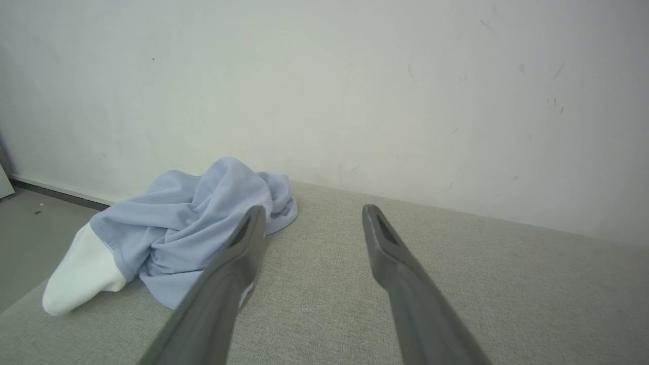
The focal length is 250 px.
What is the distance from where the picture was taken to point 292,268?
29.3cm

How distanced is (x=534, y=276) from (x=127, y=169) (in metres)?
1.115

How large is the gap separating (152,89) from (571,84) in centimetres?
97.2

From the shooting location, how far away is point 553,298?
271mm

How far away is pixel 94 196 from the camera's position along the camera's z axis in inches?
39.12

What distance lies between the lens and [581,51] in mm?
412

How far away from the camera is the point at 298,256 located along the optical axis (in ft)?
1.018

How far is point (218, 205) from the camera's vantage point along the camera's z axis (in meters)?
0.291

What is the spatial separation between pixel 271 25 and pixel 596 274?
0.703 meters

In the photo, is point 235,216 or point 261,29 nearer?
point 235,216

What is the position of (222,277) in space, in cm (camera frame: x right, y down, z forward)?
(-2.7, 2.7, 6.8)

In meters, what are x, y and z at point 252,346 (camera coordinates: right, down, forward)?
(-0.060, 0.148, 0.218)

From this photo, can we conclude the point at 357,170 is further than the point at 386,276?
Yes

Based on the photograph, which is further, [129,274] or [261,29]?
[261,29]

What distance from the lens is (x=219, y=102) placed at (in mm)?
653

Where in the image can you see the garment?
(187, 222)

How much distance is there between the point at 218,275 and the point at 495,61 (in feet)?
1.908

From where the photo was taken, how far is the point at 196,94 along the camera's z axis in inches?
25.97
